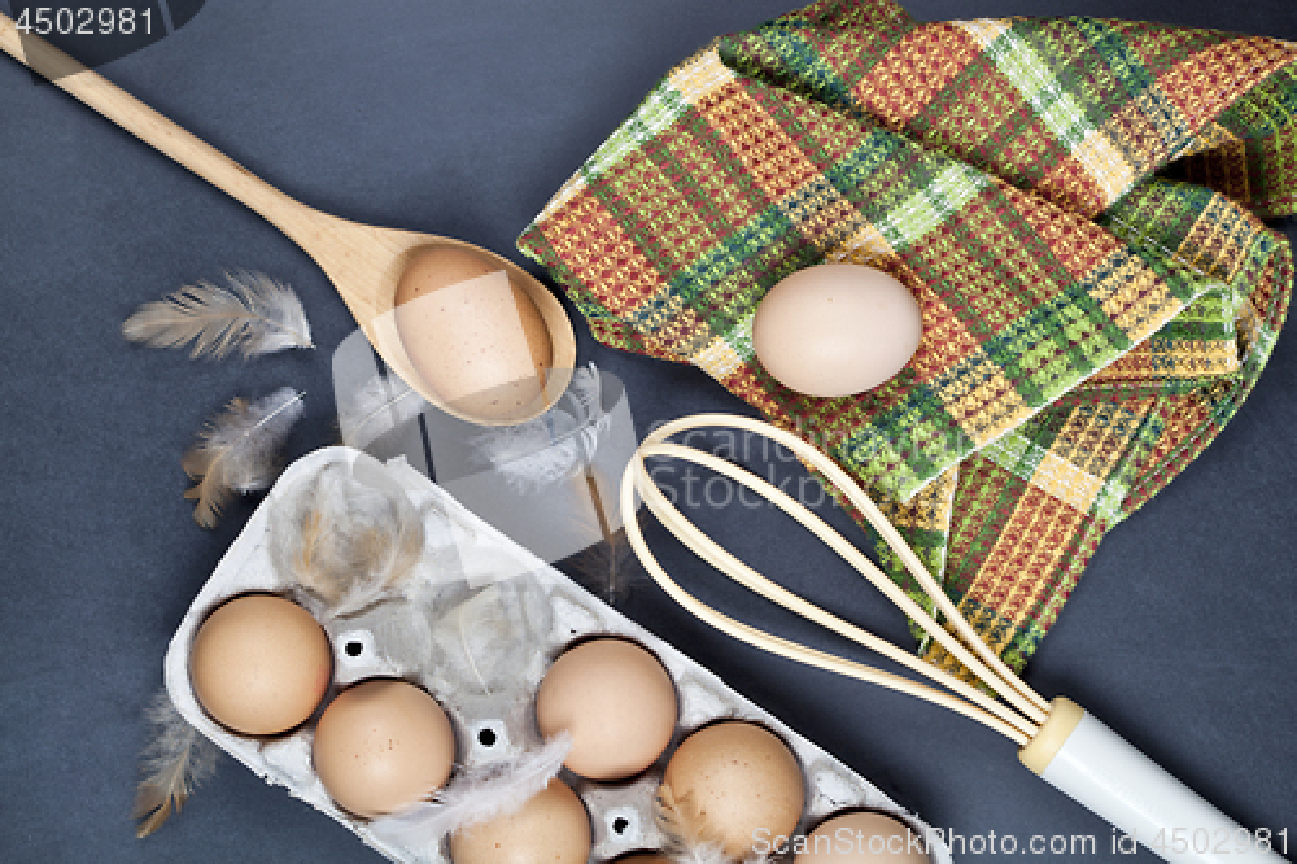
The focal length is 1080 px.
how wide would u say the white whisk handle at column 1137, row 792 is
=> 2.3 cm
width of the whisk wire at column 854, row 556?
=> 5.5 cm
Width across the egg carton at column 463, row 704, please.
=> 10.5 cm
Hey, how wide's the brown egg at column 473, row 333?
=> 4.2 cm
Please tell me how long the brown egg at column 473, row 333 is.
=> 6.1 cm
